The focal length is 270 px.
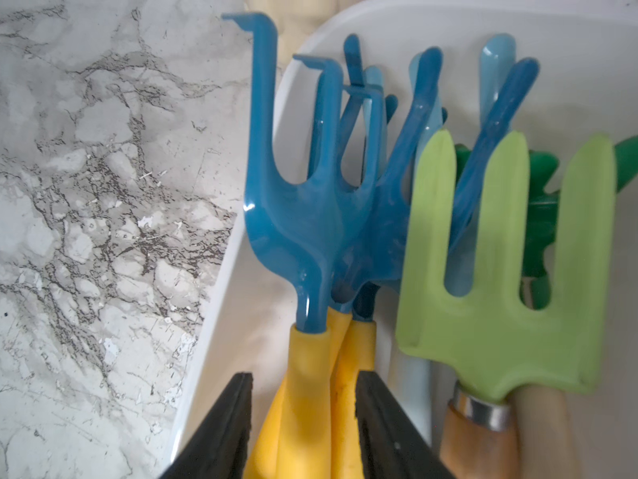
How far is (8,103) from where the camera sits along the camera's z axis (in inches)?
8.78

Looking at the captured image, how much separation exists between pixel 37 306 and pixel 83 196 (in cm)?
8.7

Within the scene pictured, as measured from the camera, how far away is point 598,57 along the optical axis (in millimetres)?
114

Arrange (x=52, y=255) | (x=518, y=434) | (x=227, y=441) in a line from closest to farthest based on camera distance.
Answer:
(x=227, y=441) → (x=518, y=434) → (x=52, y=255)

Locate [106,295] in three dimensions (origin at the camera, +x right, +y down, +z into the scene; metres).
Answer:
(-0.158, 0.039, 0.185)

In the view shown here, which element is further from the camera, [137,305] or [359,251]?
[137,305]

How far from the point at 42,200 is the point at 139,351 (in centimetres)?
15.0

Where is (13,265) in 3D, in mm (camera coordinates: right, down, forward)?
(-252, 20, 199)

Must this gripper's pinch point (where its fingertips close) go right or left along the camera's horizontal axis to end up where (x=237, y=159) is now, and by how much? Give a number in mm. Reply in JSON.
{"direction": "left", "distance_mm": 52}

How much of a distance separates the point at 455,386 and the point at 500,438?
19 mm

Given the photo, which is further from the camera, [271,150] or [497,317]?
[497,317]

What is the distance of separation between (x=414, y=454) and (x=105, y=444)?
0.217 m

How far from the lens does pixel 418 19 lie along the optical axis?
4.52 inches

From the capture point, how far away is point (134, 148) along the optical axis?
19.9 cm

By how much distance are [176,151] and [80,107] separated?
0.107m

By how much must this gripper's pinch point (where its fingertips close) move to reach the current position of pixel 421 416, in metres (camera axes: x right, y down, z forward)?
(0.050, 0.019, 0.021)

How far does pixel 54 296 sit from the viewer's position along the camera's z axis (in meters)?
0.191

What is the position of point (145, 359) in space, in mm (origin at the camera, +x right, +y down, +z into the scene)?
(-120, 77, 175)

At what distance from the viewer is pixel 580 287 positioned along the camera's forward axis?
106 mm

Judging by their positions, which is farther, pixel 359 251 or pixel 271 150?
pixel 359 251

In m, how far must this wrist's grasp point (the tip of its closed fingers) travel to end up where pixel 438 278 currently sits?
0.068

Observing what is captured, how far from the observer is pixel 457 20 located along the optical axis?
0.111 metres

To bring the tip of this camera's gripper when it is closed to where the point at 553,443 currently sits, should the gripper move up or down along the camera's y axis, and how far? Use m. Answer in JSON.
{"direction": "down", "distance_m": 0.017}

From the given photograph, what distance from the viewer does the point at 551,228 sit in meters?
0.118

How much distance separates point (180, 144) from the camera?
0.637 feet

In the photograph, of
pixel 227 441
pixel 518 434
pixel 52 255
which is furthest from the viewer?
pixel 52 255
